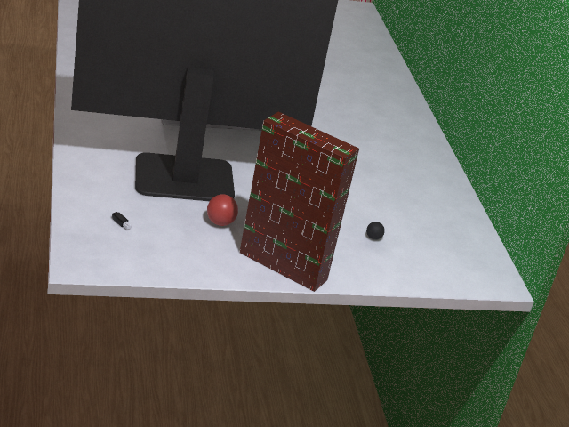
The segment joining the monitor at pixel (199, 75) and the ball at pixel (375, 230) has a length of 1.6 ft.
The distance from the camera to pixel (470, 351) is 8.5 ft.
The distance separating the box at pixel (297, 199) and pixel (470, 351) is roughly 2.4 ft.
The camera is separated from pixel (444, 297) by 7.3 ft.
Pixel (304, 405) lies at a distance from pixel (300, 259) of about 3.6 ft.
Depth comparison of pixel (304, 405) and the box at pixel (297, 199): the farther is pixel (304, 405).
